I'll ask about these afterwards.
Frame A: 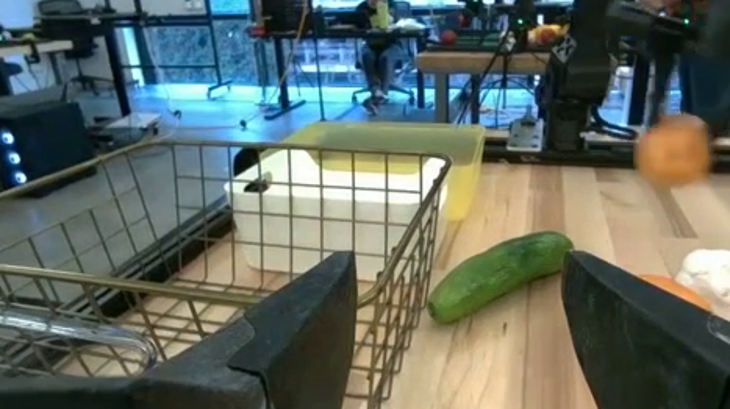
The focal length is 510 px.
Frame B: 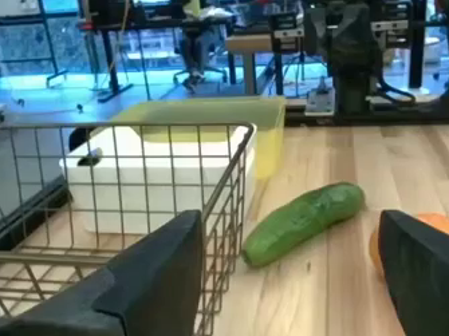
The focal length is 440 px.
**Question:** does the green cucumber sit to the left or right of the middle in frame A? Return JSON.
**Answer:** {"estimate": "right"}

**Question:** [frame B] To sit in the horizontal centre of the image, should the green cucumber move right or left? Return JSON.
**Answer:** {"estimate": "left"}

